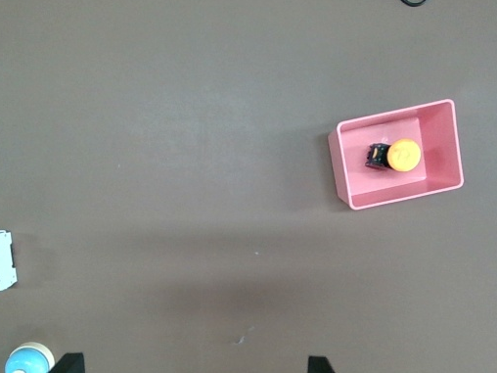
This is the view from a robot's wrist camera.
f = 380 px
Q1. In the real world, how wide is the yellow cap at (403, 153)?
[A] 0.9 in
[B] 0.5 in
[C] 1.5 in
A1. C

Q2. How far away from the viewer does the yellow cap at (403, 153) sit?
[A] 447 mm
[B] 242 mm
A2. A

